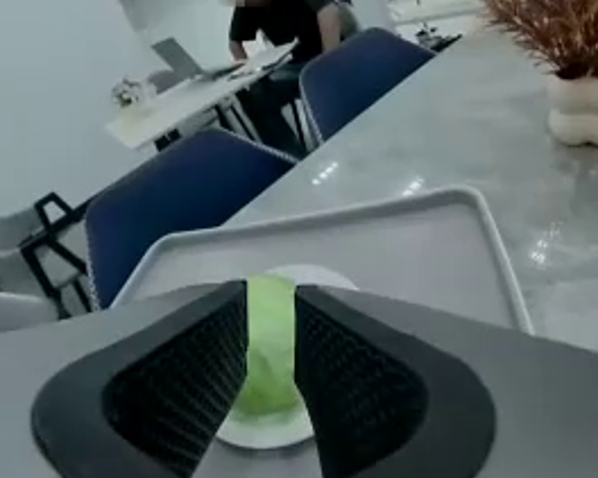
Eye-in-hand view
Question: How far is pixel x=26, y=141 from where the picture was taken in cm? Reply in plain English.
Answer: The distance between the lens and pixel x=26, y=141 is 200.6cm.

Question: Please report the distance between the lens and pixel x=50, y=279. I need it in cm. Reply in plain English.
Answer: As far as I can tell, pixel x=50, y=279 is 108.2cm from the camera.

Question: I'd like the distance from the camera to pixel x=73, y=161. I need it in cm. Reply in plain English.
Answer: The distance between the lens and pixel x=73, y=161 is 228.8cm.

Question: Measure how far pixel x=50, y=279 and pixel x=48, y=134 are from each other. I need it in cm. Reply in plain English.
Answer: Pixel x=50, y=279 and pixel x=48, y=134 sit about 167.2cm from each other.

Question: Please report the distance between the lens and pixel x=413, y=214. I need it in cm. Reply in plain English.
Answer: Pixel x=413, y=214 appears at a camera distance of 33.2cm.

